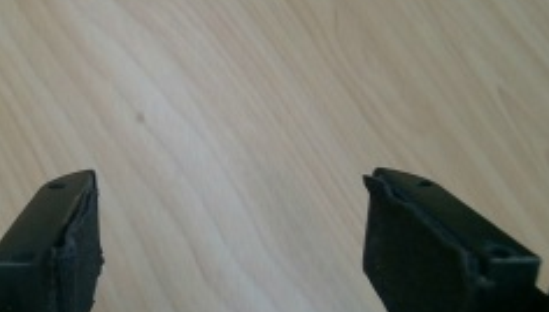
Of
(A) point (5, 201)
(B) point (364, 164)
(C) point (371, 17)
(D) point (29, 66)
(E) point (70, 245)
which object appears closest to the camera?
(E) point (70, 245)

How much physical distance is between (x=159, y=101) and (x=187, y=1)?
59mm

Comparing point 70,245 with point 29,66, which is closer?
point 70,245

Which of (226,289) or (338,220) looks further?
(338,220)

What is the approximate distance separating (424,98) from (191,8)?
12.0 centimetres

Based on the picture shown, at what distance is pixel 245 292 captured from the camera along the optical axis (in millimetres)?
184

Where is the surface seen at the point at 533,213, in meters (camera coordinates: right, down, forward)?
(0.116, 0.026, 0.251)

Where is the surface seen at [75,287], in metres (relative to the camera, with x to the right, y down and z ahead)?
(-0.032, 0.021, 0.077)

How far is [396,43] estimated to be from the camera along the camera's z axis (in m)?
0.272

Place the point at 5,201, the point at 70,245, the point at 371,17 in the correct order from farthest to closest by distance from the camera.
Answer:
1. the point at 371,17
2. the point at 5,201
3. the point at 70,245

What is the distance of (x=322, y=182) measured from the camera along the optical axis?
21.7 cm

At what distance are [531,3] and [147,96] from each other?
24.4 cm

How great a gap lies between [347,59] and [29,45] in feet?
0.484

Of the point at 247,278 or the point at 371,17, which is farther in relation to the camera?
the point at 371,17

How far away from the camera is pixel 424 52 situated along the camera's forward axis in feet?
0.907

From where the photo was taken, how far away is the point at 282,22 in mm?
252

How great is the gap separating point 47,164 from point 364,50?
0.162 metres

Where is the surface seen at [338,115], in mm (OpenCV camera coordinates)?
(28, -18, 237)

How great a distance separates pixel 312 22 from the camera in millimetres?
259

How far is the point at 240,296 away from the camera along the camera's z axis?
7.18 inches

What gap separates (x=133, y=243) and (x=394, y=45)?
16.9 cm

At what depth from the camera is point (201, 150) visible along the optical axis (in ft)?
0.668

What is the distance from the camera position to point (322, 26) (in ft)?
0.852
